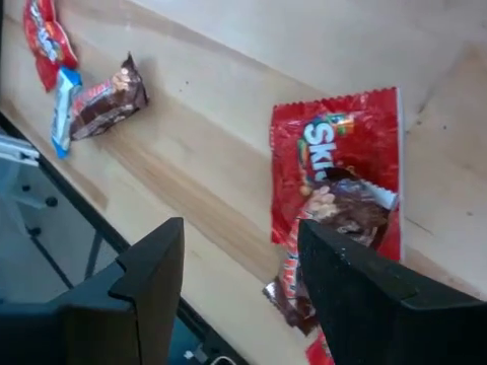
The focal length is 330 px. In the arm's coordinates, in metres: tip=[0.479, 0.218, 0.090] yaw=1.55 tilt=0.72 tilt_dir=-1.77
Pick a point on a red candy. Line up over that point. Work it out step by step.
Red candy: at (48, 40)
Where the gripper would land: (328, 195)
Offset right in the image ~ -0.269 m
Offset up in the image ~ 0.095 m
Image right, in the arm's axes = (cos(yaw), sin(yaw)) = (cos(1.55), sin(1.55)) = (0.021, 1.000)
Image up, in the arm's axes = (-sin(yaw), cos(yaw)) = (-1.000, 0.021)
Move = offset right * image right + offset up * image up = -0.269 * (0.021, 1.000) + 0.095 * (-1.000, 0.021) = (-0.101, -0.267) m
Target = tip + move = (0.479, 0.218) + (-0.101, -0.267) = (0.378, -0.049) m
Distance to move = sqrt((-0.101)**2 + (-0.267)**2) = 0.285 m
Lined up before moving (within 0.02 m)? 0.285 >= 0.02, so no
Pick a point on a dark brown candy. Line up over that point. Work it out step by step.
Dark brown candy: at (106, 102)
Where the gripper would land: (328, 195)
Offset right in the image ~ -0.170 m
Offset up in the image ~ 0.040 m
Image right, in the arm's axes = (cos(yaw), sin(yaw)) = (cos(1.55), sin(1.55)) = (0.021, 1.000)
Image up, in the arm's axes = (-sin(yaw), cos(yaw)) = (-1.000, 0.021)
Move = offset right * image right + offset up * image up = -0.170 * (0.021, 1.000) + 0.040 * (-1.000, 0.021) = (-0.044, -0.169) m
Target = tip + move = (0.479, 0.218) + (-0.044, -0.169) = (0.435, 0.049) m
Distance to move = sqrt((-0.044)**2 + (-0.169)**2) = 0.175 m
Lined up before moving (within 0.02 m)? 0.175 >= 0.02, so no
